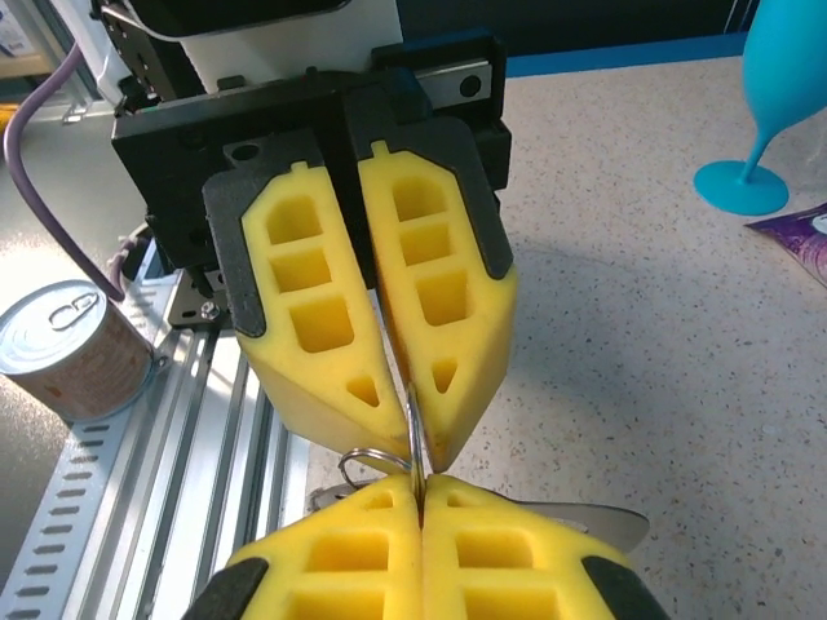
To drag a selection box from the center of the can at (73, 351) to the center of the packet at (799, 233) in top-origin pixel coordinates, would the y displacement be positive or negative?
negative
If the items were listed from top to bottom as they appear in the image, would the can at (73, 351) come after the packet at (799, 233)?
yes
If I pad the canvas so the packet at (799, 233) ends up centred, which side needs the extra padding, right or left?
right
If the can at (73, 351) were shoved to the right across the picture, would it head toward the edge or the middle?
the middle
